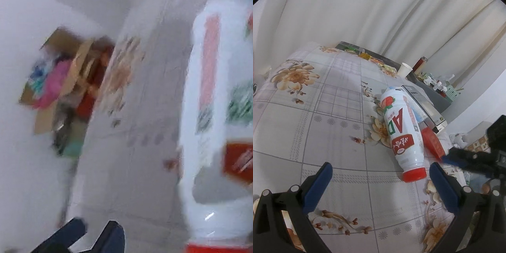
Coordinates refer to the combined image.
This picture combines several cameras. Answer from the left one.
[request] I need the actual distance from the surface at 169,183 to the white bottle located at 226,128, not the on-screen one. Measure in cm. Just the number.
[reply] 10.8
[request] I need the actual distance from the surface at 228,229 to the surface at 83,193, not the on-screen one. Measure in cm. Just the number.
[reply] 28.6
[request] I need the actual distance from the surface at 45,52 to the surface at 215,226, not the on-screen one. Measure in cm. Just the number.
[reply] 137.4
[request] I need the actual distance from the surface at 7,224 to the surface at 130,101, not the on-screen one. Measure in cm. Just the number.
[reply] 131.3
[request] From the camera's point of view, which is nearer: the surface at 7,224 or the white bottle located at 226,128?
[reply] white bottle located at 226,128
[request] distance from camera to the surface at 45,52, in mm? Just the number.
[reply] 1365
